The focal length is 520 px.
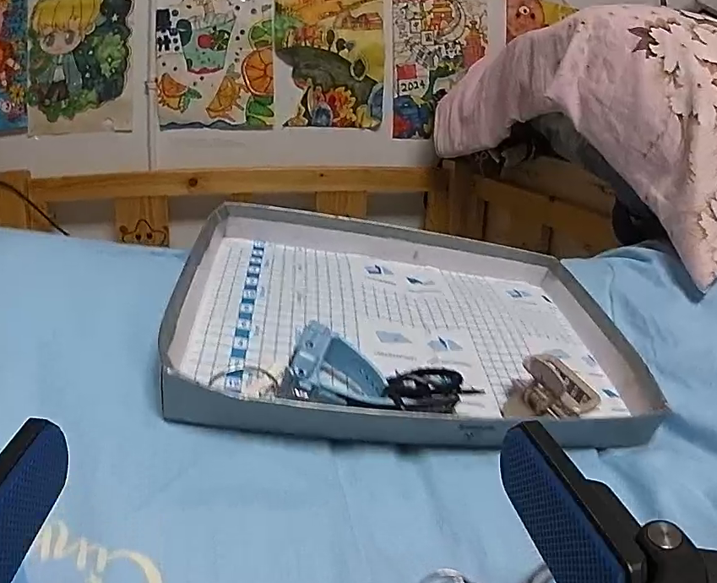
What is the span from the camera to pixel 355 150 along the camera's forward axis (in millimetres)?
1191

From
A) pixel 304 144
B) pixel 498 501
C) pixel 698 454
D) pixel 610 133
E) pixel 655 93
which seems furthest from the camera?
pixel 304 144

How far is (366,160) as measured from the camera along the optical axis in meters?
1.205

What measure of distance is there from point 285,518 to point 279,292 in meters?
0.202

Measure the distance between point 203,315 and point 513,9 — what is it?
1211 millimetres

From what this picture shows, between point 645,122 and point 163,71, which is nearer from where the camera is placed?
point 645,122

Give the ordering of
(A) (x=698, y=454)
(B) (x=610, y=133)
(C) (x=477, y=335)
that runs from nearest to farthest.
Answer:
(A) (x=698, y=454)
(C) (x=477, y=335)
(B) (x=610, y=133)

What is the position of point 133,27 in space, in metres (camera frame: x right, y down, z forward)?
(-0.476, -0.580, 0.951)

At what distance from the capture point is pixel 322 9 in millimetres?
1052

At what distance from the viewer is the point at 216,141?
3.597 feet

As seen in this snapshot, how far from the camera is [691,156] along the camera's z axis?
500mm

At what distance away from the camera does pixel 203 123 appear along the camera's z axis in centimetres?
107.4

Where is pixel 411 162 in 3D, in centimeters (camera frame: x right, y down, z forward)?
(13.4, -31.1, 123.9)

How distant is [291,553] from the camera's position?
0.225m

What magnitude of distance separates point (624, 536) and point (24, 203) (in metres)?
1.165

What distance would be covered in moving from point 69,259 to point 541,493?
0.358 meters

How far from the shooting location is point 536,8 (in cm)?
117.9

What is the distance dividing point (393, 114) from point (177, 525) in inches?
43.76

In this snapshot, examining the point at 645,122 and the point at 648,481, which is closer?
the point at 648,481

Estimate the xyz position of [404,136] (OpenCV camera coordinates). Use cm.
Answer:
(11.7, -36.9, 121.0)

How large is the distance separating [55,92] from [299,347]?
102.6 cm

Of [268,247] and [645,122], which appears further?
[645,122]

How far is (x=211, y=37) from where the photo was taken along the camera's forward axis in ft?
3.315
